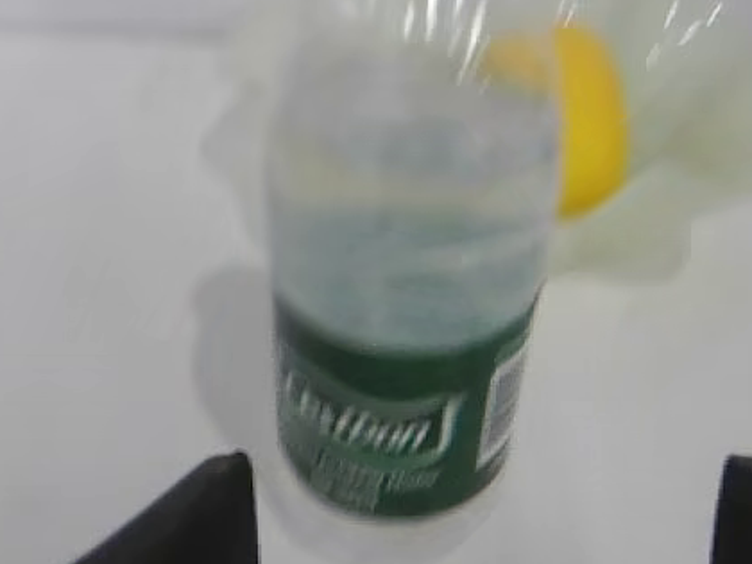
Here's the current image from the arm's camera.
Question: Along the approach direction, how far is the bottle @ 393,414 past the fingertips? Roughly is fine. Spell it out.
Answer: Two inches

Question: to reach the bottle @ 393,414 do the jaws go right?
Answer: No

